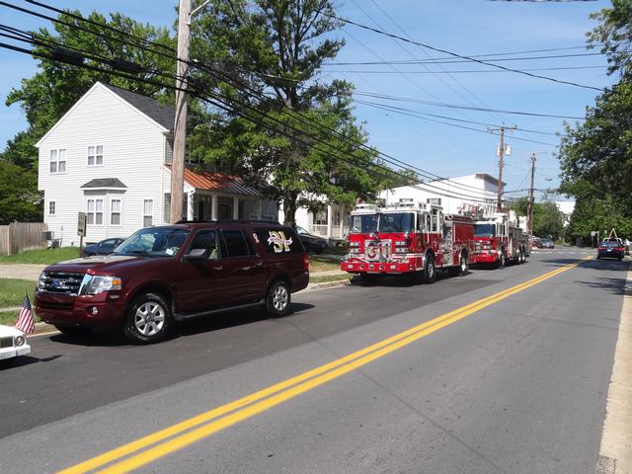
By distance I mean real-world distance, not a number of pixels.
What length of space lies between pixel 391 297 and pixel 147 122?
1925 centimetres

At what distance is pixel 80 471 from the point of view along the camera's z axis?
3.83 metres

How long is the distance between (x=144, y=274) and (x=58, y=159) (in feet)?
89.0

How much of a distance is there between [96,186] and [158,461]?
27.8 m

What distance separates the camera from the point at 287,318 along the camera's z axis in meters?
11.0

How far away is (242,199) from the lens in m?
31.9

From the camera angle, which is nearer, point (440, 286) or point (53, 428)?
point (53, 428)

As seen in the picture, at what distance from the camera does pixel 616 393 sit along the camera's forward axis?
6.12m

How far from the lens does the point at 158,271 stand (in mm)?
8469

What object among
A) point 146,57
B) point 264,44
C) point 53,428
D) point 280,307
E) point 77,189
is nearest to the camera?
point 53,428

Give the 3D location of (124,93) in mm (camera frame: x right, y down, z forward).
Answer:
(-10749, -8082, 31062)

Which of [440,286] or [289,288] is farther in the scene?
[440,286]

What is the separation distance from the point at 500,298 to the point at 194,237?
8785mm

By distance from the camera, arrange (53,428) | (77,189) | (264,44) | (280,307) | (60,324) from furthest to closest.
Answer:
(77,189), (264,44), (280,307), (60,324), (53,428)

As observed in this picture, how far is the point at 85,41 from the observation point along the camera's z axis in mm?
44125

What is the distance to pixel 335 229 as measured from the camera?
47594 millimetres

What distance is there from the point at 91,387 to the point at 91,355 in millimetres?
1657

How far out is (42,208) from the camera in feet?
134

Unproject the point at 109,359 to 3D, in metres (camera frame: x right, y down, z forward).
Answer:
(-2.72, 1.62, 7.26)

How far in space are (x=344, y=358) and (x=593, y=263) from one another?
34.1 m

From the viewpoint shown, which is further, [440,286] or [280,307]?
[440,286]

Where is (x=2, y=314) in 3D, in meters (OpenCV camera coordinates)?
(-5.79, 1.43, 10.20)

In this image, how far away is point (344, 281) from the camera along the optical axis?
63.6 ft
